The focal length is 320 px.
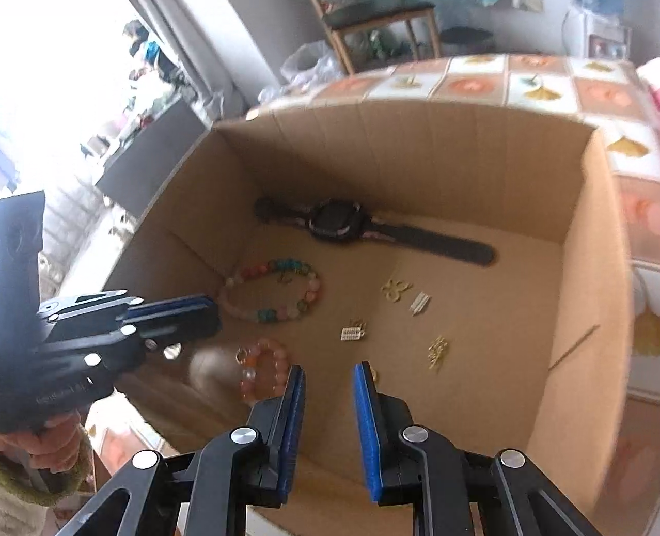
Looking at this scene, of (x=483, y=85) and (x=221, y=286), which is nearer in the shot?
(x=221, y=286)

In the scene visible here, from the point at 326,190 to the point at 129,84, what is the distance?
1.638m

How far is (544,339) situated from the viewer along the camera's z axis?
0.160 meters

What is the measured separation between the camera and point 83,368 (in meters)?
0.086

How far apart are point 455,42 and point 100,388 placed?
1472 millimetres

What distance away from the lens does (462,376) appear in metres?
0.170

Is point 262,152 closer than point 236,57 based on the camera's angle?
Yes

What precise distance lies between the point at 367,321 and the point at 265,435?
0.144m

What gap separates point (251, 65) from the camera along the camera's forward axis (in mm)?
1343

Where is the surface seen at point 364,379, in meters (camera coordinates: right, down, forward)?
(0.011, 0.036, 0.098)

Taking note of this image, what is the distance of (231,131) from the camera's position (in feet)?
0.824

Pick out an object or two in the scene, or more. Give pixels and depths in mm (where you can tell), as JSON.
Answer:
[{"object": "open cardboard box", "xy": [583, 248]}, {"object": "coloured bead bracelet", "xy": [269, 292]}, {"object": "black watch", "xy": [335, 222], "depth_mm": 254}, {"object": "pink bracelet", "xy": [264, 366]}]

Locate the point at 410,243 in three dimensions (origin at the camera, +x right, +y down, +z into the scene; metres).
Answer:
(0.059, -0.018, 0.230)

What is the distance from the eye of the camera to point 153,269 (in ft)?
0.719

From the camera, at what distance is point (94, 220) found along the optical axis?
188.1 cm

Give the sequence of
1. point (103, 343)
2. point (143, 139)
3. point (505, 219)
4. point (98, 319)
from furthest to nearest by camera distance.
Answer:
point (143, 139) → point (505, 219) → point (98, 319) → point (103, 343)

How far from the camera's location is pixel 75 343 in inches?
4.06

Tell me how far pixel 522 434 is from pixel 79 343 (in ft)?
0.754
